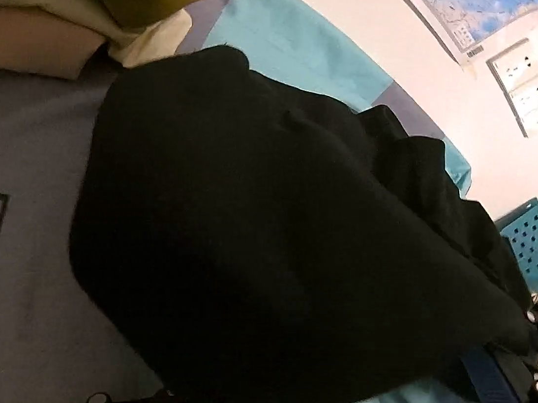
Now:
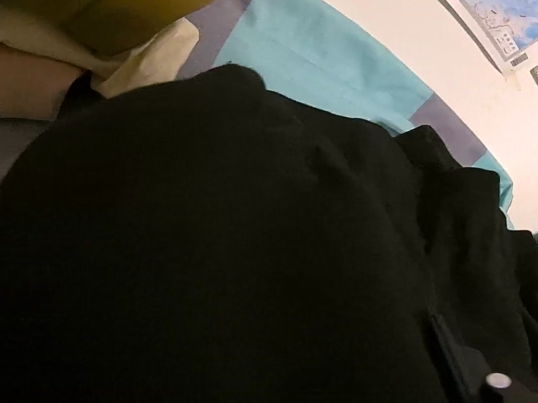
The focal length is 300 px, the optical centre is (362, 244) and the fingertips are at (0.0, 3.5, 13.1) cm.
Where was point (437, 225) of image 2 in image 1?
[392, 183]
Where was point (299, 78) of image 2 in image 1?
[274, 63]
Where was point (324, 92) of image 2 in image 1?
[296, 75]
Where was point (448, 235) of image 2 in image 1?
[404, 187]
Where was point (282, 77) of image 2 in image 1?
[260, 61]
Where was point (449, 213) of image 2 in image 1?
[402, 172]
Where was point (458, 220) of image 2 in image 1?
[410, 177]
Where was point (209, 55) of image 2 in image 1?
[199, 38]
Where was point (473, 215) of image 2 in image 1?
[423, 173]
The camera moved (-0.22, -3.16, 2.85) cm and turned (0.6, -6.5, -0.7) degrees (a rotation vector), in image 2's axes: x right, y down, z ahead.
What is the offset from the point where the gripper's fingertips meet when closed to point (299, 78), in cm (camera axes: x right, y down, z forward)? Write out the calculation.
Match in image 1: (274, 63)
Lens distortion: too large to triangulate
Depth: about 22.3 cm
Right of the camera: about -5.4 cm
Down from the camera: about -14.2 cm
Offset = (right, down, depth) - fingertips = (-5.4, -14.2, 22.3) - (0.0, 3.5, 13.1) = (-5.4, -17.7, 9.2) cm
Would closing now pinch that exact spot? no
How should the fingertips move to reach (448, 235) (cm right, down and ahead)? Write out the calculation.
Match in image 1: (404, 187)
Lens distortion: small
With the camera's turn undone = (404, 187) rotated by (-0.6, 6.5, 0.7) degrees = (440, 190)
Parallax in y = 190 - 235 = -45 px
Pixels from centre = 190 - 244 = -54 px
Depth = (focal length * move down - pixels from centre * move ahead) / parallax = (300 * (-3.16) - (-54) * 2.85) / (-45) = (-948 - (-153.9)) / (-45) = -794.1 / (-45) = 17.6 cm
Right of the camera: about 5.2 cm
Down from the camera: about -0.6 cm
Offset = (right, down, depth) - fingertips = (5.2, -0.6, 17.6) - (0.0, 3.5, 13.1) = (5.2, -4.1, 4.5) cm
Would closing now pinch that exact spot? no
